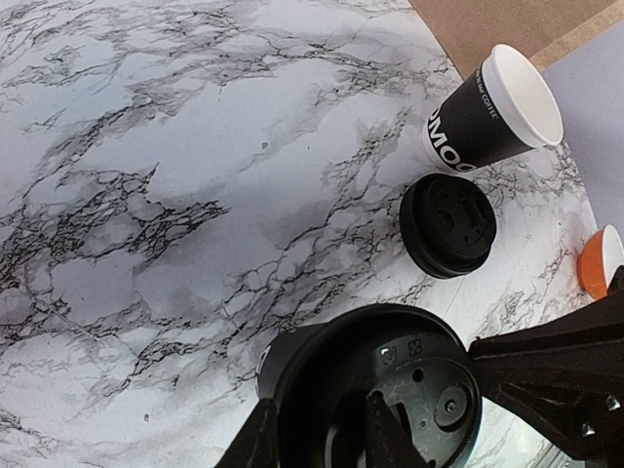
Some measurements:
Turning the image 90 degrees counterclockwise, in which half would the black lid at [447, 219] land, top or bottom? Top
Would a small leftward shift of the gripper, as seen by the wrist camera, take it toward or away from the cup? Away from
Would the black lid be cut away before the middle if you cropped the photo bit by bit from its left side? No
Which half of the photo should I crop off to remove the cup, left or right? Right
